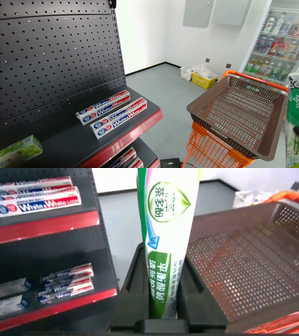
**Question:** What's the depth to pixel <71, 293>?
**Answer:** 68.2 centimeters.

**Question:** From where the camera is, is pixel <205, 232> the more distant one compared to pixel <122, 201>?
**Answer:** No.

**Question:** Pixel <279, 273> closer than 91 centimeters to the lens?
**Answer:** Yes.

